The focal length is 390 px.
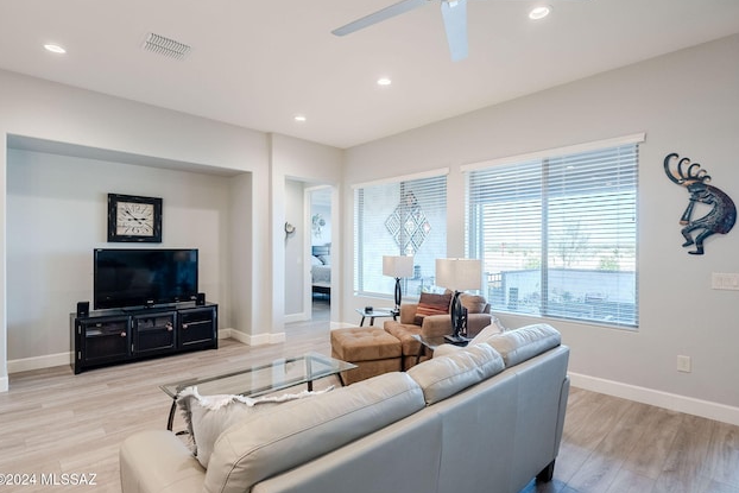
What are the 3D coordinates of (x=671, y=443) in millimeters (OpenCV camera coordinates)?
(2033, 1327, 2571)

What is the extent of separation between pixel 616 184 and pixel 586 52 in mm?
1176

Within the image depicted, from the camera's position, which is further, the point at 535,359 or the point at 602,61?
the point at 602,61

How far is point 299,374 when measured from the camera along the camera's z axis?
2.78 metres

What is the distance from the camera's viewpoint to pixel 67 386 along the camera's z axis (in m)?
3.68

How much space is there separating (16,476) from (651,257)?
471 cm

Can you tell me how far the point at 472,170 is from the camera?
4.53 meters

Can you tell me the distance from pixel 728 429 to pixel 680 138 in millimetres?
2238

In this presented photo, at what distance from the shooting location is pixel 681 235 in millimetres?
3115

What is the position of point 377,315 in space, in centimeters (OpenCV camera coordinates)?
(9, 83, 463)

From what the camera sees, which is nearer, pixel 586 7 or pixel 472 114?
pixel 586 7

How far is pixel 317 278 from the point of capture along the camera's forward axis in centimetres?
948

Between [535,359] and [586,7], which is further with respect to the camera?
[586,7]

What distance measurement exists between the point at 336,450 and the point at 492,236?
3729mm

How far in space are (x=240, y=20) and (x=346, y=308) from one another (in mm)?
4300

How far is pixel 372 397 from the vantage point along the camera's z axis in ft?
4.04

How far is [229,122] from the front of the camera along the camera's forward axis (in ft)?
16.3

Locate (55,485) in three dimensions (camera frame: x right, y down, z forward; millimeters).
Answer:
(-1759, 1338, 2174)

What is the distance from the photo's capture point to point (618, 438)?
2645 mm

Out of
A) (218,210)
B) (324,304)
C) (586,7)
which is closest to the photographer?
(586,7)

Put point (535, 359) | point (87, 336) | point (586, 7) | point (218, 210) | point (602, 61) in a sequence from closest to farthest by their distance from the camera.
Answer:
point (535, 359) → point (586, 7) → point (602, 61) → point (87, 336) → point (218, 210)

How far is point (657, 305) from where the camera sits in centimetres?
323

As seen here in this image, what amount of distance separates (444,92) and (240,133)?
2.71m
